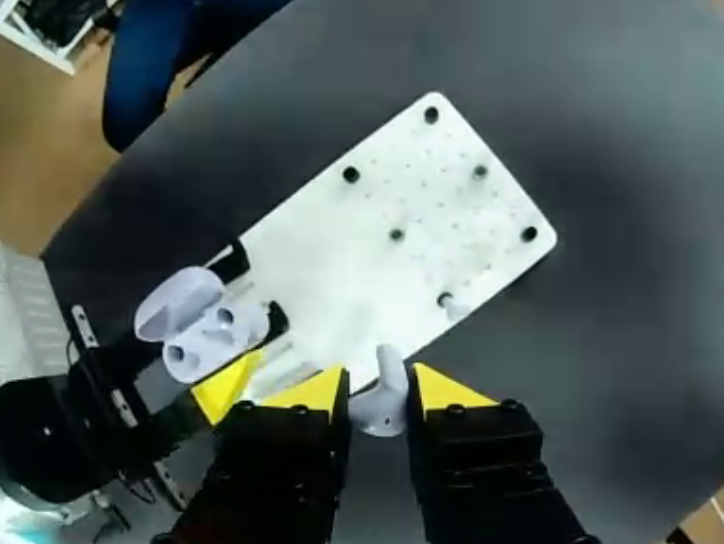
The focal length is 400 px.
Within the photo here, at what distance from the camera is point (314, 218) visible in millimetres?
320

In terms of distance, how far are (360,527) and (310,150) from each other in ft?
1.12

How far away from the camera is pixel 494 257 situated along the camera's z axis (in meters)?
0.29

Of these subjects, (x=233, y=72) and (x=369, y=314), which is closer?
(x=369, y=314)

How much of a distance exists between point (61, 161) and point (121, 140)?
1050 millimetres

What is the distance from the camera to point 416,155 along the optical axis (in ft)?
1.00

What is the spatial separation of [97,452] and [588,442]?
0.35 meters

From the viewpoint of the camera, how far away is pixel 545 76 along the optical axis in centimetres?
28.9

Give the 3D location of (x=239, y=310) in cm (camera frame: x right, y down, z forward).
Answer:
(-5.2, 1.7, 16.5)

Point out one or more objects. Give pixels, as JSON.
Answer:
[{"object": "small white earbud", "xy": [384, 420]}]

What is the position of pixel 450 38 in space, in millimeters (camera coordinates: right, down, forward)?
(77, -206, 306)

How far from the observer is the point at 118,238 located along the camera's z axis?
0.37 m

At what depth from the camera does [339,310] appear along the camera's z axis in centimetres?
31.4

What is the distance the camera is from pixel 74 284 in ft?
1.28

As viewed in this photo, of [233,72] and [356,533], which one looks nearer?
[356,533]

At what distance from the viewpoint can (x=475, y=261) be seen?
0.29m

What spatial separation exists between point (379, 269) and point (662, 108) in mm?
297
